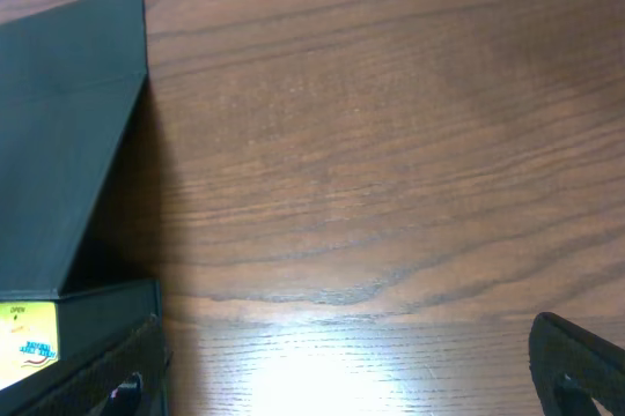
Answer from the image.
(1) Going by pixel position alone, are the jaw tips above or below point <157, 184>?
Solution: In the picture, the jaw tips are below point <157, 184>.
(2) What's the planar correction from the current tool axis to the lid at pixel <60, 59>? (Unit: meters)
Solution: Move 0.251 m to the left and 0.053 m up.
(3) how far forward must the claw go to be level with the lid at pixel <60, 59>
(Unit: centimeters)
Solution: That'd be 28.1 cm.
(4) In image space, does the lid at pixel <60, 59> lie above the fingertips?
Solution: Yes.
